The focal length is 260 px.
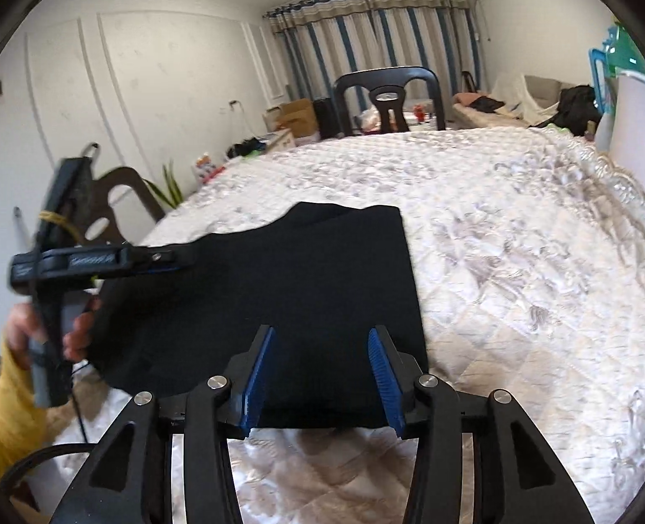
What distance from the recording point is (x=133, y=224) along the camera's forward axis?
1.218 metres

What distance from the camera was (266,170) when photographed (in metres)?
0.508

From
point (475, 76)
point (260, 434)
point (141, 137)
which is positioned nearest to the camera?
point (260, 434)

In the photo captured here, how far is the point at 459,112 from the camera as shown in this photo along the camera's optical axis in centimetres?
223.2

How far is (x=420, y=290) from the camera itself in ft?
0.588

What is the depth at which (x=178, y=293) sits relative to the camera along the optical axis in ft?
0.738

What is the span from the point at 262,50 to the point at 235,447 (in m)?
3.939

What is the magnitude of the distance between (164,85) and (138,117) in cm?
39.0

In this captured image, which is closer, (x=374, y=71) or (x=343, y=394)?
(x=343, y=394)

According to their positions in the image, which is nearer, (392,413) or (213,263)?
(392,413)

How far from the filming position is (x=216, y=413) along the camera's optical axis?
59mm

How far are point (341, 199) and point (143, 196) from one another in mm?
612

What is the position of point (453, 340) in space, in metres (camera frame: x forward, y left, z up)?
(0.142, -0.082, -0.049)

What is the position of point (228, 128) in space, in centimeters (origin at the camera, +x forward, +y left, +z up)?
(208.8, 87.5, 125.5)

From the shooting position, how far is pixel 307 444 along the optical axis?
115mm

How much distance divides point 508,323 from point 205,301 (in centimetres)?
23.7

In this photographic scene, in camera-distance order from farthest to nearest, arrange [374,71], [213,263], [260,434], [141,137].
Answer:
[141,137] → [374,71] → [213,263] → [260,434]

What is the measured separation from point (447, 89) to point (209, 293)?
13.716 feet

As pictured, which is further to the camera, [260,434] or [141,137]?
[141,137]

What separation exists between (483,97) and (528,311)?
3.216 meters

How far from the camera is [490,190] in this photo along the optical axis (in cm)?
26.0

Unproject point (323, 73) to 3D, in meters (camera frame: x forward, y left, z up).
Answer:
(3.086, -0.026, 2.786)

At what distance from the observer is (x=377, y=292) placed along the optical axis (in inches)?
6.79
